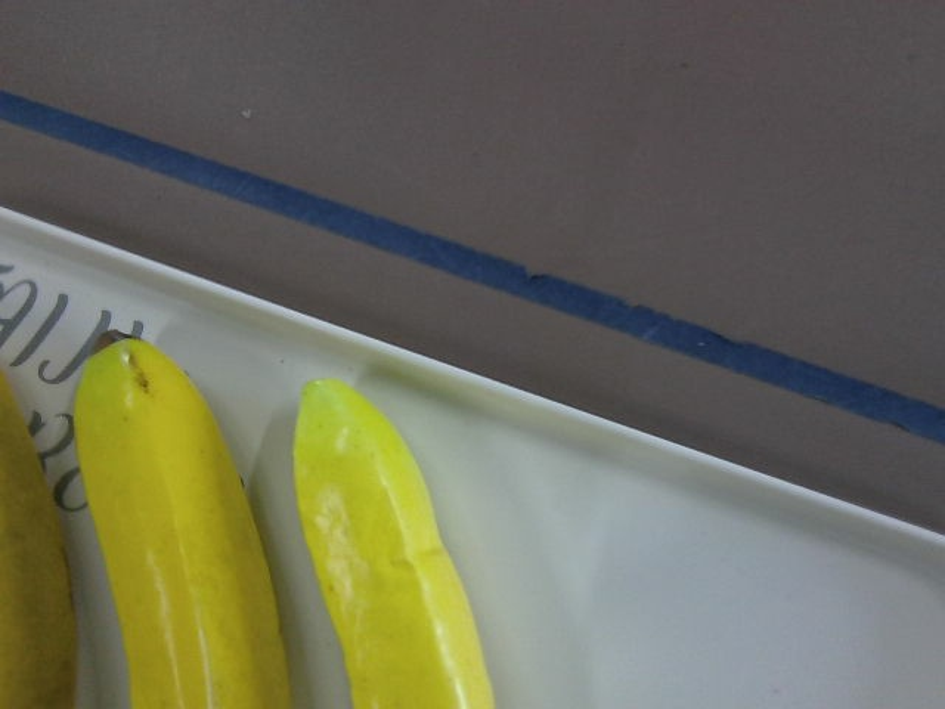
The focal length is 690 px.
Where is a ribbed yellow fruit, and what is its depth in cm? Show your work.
Position in the image: (389, 579)
Edge pixels: (314, 569), (439, 533)
Span in pixels = √((439 - 314)² + (569 - 533)²) = 130 px
Real span ≈ 3.5 cm
Depth = focal length · real span / span in pixels = 690 · 3.5 / 130 = 18.6 cm
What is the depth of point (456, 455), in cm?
21.2
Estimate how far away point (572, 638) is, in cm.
20.3
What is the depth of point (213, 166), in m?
0.230
